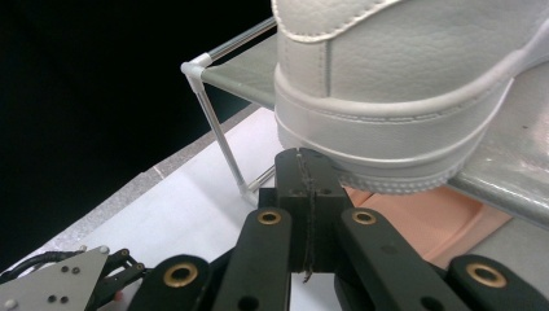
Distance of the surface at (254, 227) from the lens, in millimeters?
Close to 67 millimeters.
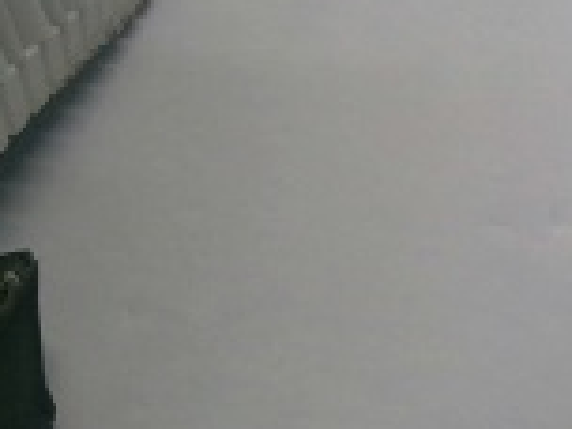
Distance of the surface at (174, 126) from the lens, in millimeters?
Close to 130 millimeters.
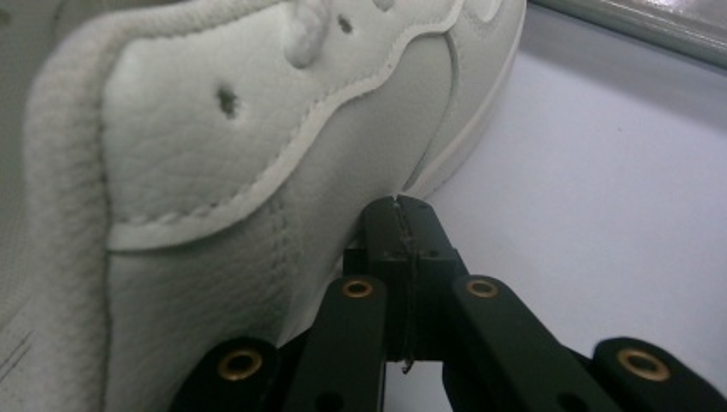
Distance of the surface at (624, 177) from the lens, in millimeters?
Close to 152 millimeters.
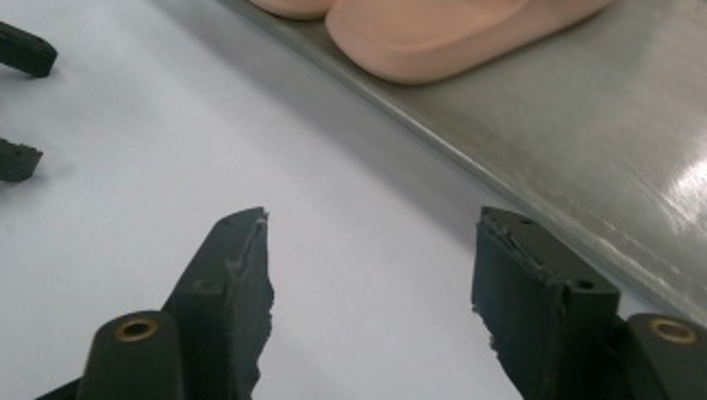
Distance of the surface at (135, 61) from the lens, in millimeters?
Close to 306 millimeters.
